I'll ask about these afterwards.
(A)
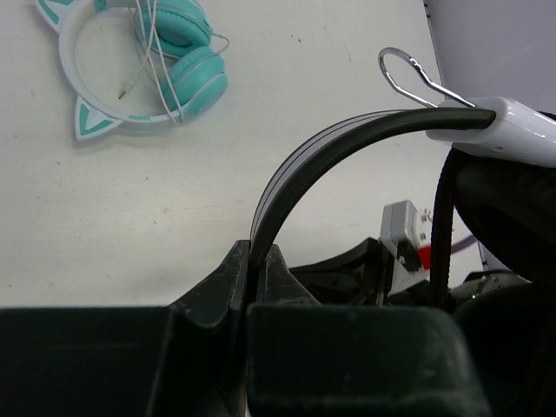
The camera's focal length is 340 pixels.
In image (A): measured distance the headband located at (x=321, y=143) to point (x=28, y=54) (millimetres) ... 415
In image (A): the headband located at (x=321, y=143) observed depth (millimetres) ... 123
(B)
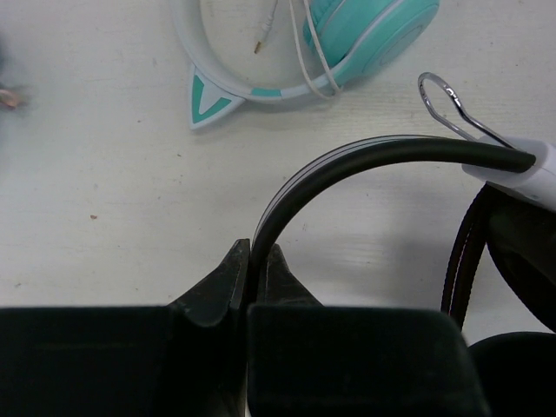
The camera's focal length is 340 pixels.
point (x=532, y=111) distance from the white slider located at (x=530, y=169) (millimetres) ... 186
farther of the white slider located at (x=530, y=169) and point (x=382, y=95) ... point (x=382, y=95)
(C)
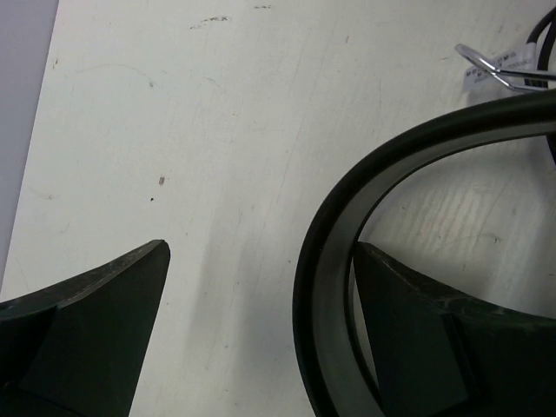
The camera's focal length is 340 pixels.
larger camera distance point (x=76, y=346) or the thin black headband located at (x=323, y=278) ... thin black headband located at (x=323, y=278)
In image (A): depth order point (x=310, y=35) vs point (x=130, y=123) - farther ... point (x=310, y=35)
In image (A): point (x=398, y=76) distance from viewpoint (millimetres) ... 698
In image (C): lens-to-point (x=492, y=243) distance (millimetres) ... 131
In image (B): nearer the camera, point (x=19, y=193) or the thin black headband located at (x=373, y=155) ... thin black headband located at (x=373, y=155)
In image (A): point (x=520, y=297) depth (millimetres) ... 176
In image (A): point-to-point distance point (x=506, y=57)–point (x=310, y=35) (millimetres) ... 446
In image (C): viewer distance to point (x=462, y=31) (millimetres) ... 140
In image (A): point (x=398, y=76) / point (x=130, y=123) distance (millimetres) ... 553
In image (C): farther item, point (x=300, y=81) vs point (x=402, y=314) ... point (x=300, y=81)
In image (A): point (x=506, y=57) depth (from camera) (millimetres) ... 714
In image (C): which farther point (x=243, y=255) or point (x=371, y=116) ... point (x=243, y=255)
